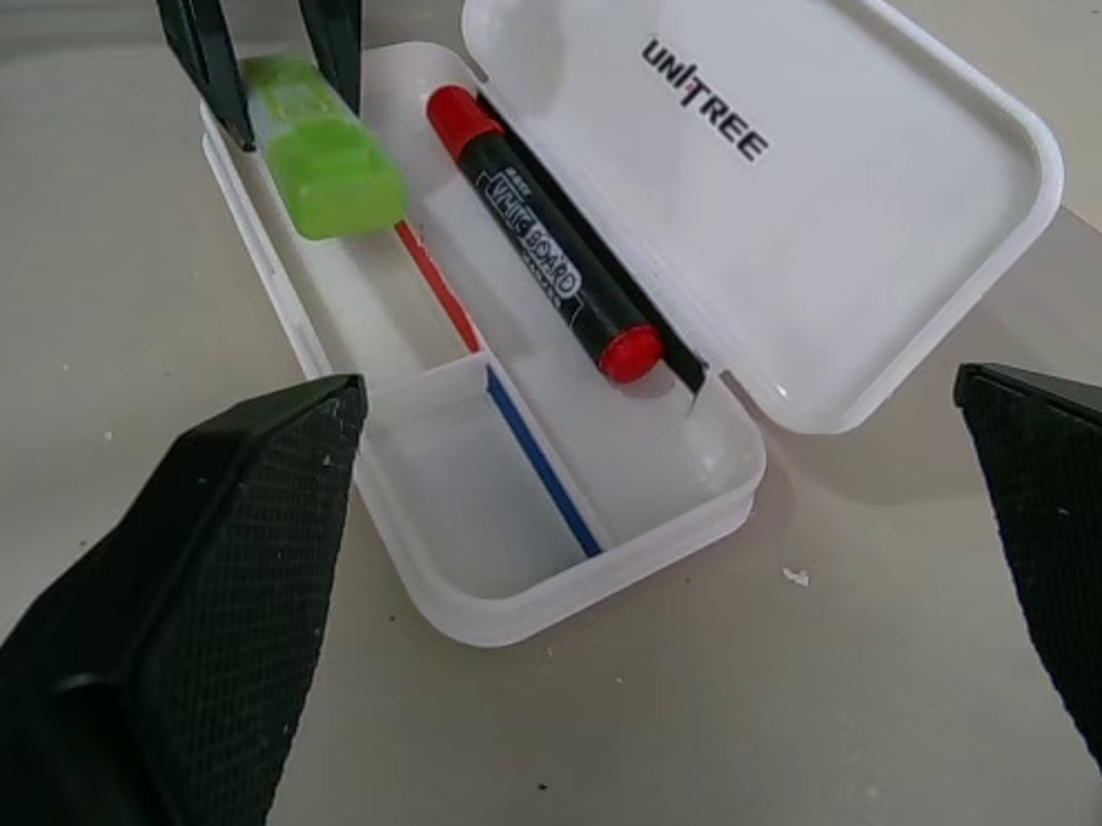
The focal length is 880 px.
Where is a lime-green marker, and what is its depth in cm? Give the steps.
Position in the image: (337, 183)
Endpoints: (267, 166), (362, 123)
Span in pixels = sqrt((362 - 267)**2 + (166 - 123)**2) = 104 px
Real span ~ 3.0 cm
Depth = focal length * real span / span in pixels = 880 * 3.0 / 104 = 25.4 cm
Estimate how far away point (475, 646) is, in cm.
18.6
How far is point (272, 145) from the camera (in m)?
0.251
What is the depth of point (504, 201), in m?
0.265
